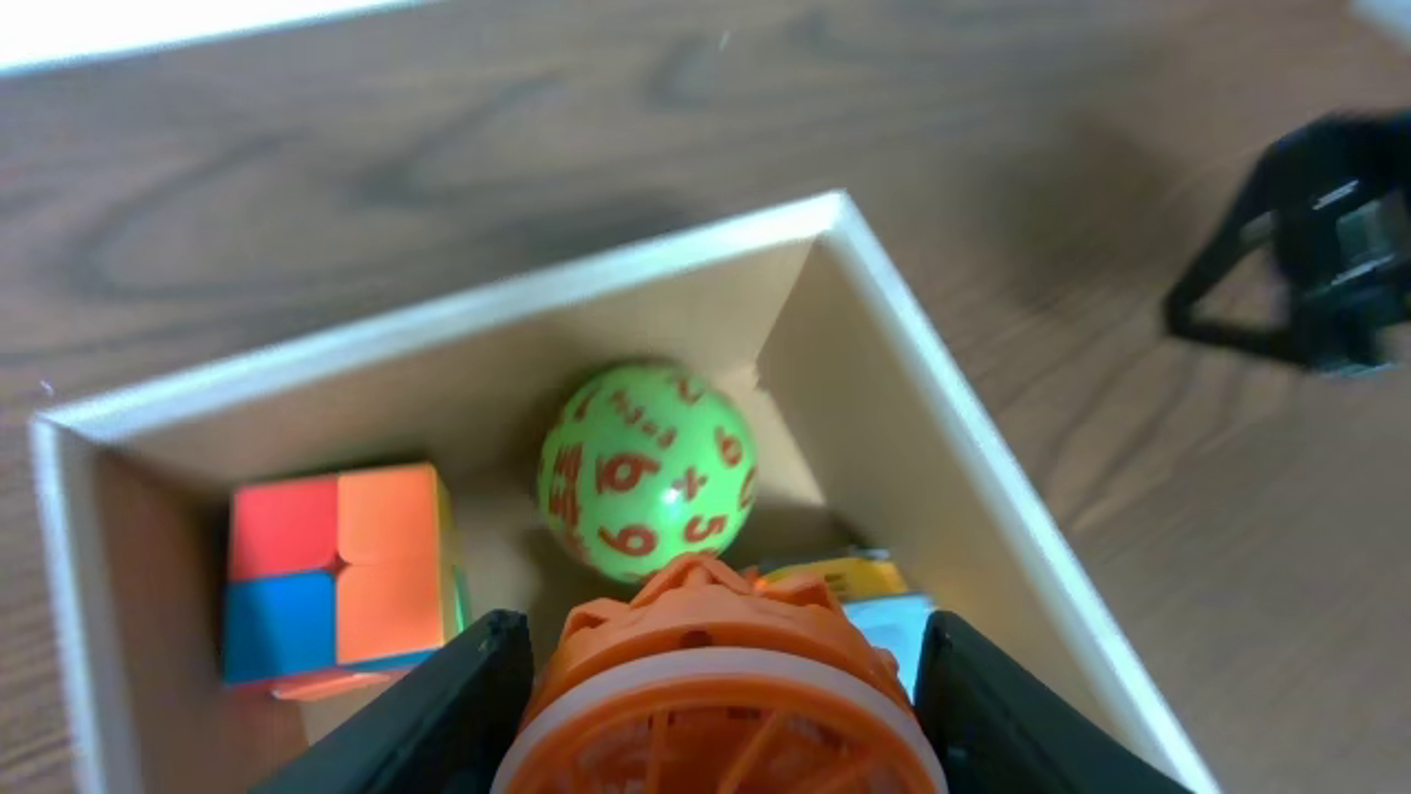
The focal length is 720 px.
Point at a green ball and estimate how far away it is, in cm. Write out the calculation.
Position in the image: (649, 470)
Edge pixels: (597, 567), (701, 380)
Span in the image = √((701 − 597)² + (567 − 380)²) = 214 px
Actual span ≈ 6.0 cm
Distance from the camera = focal length × actual span / span in the image = 720 × 6.0 / 214 = 20.2 cm
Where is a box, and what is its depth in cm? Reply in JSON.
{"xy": [761, 296], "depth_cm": 22.1}
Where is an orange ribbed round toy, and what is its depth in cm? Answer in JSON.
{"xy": [717, 691], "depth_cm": 7.4}
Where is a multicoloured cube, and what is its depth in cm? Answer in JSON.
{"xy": [345, 587], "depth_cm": 17.6}
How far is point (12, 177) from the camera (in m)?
0.265
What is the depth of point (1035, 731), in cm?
6.3
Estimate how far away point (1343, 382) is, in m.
0.336
